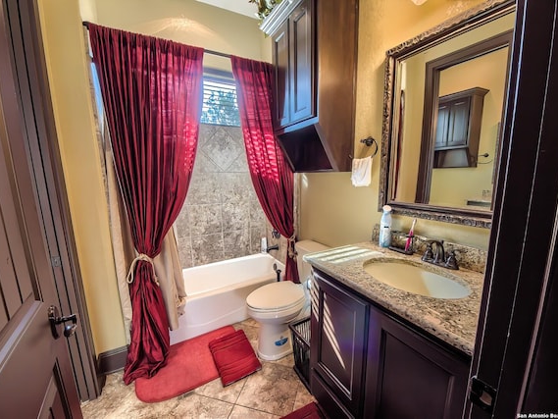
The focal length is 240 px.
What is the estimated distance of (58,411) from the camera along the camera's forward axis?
2.43 ft

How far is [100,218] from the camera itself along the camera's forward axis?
158cm

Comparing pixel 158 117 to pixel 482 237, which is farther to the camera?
pixel 158 117

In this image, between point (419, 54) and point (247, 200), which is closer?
point (419, 54)

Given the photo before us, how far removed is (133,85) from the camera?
1.61 meters

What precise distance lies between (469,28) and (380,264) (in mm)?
1186

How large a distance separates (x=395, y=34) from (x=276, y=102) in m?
0.95

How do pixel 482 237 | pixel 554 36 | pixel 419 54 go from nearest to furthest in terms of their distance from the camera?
pixel 554 36 < pixel 482 237 < pixel 419 54

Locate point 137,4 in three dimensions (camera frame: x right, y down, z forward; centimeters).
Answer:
(-111, -162, 194)

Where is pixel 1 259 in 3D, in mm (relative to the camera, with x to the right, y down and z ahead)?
(-622, 112, 561)

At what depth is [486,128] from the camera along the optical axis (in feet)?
3.36

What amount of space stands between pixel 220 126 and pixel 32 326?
2.26m

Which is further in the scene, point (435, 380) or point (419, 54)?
point (419, 54)

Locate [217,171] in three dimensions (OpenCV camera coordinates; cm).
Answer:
(-67, -42, 264)

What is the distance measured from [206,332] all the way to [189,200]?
4.21 ft

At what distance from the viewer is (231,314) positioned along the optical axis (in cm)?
227

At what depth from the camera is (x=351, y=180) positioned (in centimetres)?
170

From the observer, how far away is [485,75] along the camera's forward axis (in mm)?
1028

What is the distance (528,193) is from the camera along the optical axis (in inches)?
14.9

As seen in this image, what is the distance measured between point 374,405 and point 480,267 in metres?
0.77

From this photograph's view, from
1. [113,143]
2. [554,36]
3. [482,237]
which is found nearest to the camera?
[554,36]

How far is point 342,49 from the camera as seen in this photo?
1503 mm

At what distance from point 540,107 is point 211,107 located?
8.39ft
